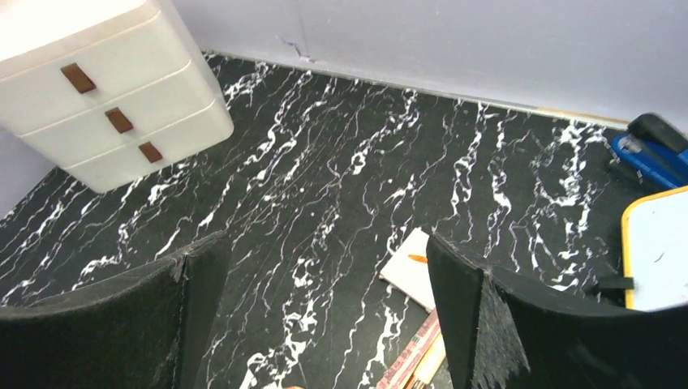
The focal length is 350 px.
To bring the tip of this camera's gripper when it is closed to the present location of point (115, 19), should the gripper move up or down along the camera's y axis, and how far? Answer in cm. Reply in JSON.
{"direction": "up", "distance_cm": 23.7}

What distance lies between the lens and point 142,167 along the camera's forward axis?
1.988ft

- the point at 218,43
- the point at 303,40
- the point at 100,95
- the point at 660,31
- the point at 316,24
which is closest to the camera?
the point at 660,31

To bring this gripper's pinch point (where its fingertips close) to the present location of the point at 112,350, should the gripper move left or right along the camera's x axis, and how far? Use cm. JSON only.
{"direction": "left", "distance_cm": 4.1}

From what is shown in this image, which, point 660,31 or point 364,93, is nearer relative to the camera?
point 660,31

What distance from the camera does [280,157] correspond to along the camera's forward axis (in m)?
0.592

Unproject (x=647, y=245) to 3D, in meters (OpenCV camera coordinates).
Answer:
(0.332, 0.053, 0.382)

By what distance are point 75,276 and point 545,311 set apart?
65.6cm

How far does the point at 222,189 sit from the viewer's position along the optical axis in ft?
1.893

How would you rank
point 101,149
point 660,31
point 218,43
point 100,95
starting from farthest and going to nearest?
point 218,43 > point 101,149 > point 100,95 > point 660,31

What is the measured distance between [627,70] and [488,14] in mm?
201

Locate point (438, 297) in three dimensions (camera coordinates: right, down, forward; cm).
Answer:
(3.5, 3.7, 13.2)

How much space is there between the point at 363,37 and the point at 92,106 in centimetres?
43.7

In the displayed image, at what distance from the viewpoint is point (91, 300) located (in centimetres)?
7.5

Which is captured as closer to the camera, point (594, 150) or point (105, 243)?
point (594, 150)

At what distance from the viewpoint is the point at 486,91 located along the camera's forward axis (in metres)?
0.584

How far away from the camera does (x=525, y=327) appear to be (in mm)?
71

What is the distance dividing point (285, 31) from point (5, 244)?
61.9 centimetres

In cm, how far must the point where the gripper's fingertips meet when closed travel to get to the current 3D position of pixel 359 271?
32.5

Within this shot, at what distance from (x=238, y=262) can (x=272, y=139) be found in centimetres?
22.8

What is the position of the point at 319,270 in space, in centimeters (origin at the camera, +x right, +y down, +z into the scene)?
(-3.4, 9.7, 47.3)

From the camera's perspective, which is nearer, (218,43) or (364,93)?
(364,93)

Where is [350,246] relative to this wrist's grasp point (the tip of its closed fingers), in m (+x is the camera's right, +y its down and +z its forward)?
(0.016, 0.049, 0.335)

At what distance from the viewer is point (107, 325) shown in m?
0.072

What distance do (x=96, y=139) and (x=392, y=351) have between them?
524mm

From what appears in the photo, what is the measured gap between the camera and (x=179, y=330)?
104mm

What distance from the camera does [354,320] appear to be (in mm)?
431
